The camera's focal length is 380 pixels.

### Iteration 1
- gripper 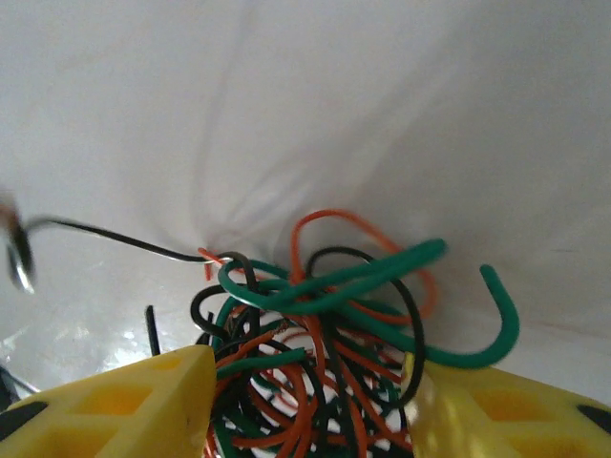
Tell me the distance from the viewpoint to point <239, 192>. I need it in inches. 5
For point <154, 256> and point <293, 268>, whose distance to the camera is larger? point <154, 256>
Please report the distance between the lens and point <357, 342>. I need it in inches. 4
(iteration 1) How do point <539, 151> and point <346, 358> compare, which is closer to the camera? point <539, 151>

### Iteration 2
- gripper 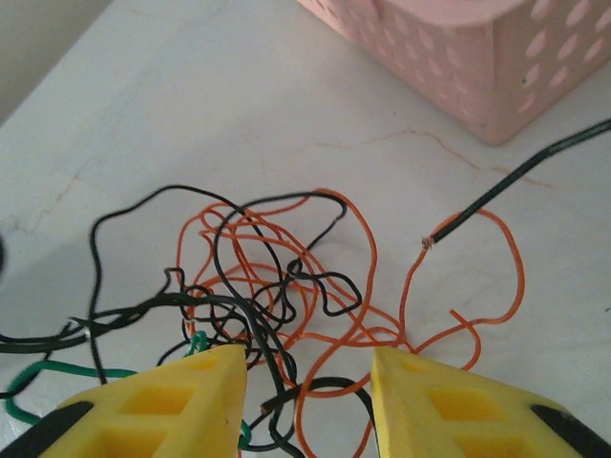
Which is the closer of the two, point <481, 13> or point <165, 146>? point <481, 13>
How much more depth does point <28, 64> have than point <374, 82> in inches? 11
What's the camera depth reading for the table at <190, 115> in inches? 11
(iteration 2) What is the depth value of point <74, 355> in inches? 9
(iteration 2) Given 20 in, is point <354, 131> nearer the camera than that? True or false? true
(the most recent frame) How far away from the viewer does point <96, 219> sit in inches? 11
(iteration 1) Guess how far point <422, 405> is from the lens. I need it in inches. 3
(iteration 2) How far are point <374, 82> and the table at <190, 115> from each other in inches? 5
